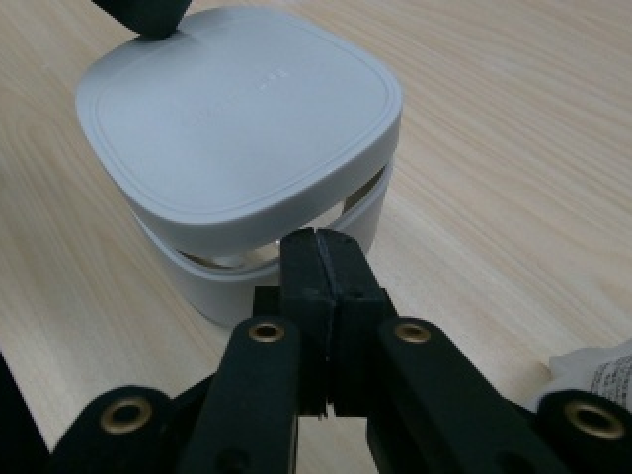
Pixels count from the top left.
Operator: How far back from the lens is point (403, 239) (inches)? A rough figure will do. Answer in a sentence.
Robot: The camera sees point (403, 239) at a depth of 9 inches.
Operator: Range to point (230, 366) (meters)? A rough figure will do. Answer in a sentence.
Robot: The camera is separated from point (230, 366) by 0.06 meters.
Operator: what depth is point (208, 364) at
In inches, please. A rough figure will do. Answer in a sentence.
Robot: Relative to the camera, point (208, 364) sits at a depth of 8 inches.
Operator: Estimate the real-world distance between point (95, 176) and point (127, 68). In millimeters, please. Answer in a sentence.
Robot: Measured point to point, point (95, 176) and point (127, 68) are 145 millimeters apart.
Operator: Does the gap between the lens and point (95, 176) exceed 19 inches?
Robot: no
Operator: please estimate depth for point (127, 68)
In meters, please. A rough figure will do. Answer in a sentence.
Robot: From the lens, point (127, 68) is about 0.12 meters away.
